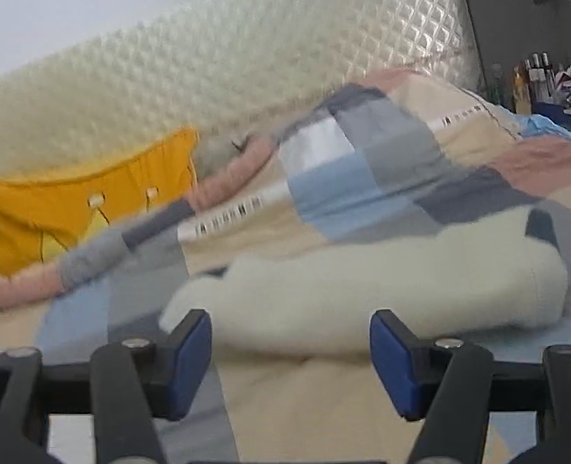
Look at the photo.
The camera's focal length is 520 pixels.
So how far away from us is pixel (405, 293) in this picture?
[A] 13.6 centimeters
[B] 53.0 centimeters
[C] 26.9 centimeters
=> B
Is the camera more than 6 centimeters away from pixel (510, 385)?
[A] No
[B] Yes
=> B
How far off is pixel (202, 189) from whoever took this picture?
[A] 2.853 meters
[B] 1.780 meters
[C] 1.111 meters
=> C
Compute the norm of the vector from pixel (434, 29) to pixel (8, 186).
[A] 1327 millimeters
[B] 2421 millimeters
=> A
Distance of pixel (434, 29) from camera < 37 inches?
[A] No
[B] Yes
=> A
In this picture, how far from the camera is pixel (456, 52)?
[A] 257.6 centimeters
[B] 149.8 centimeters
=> B
